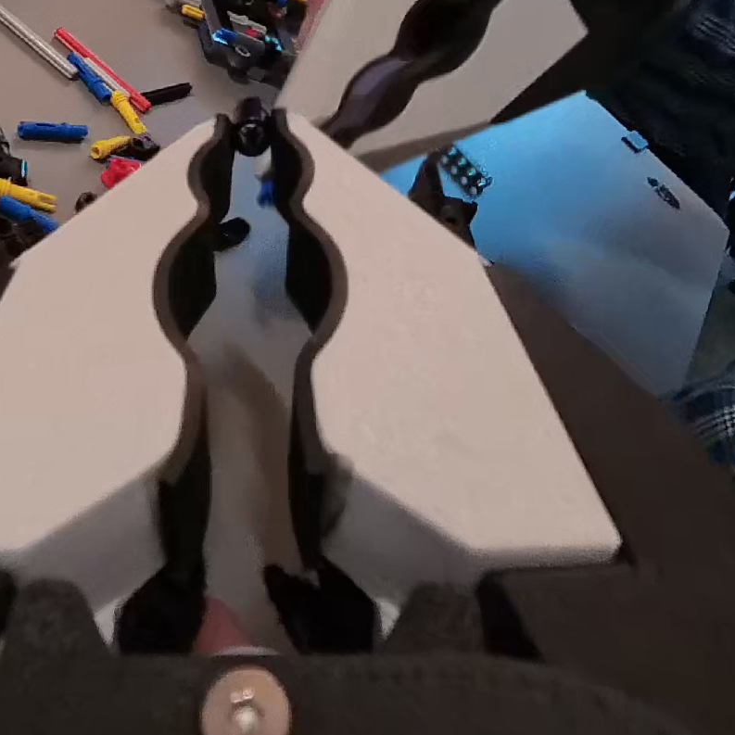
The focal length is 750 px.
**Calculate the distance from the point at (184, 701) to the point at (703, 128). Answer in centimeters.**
Around 39.7 cm.

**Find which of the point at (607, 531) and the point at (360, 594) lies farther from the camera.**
The point at (360, 594) is the more distant one.

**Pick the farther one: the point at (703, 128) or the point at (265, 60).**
The point at (703, 128), I'd say.

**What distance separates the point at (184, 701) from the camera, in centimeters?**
Estimated at 5.5 cm.

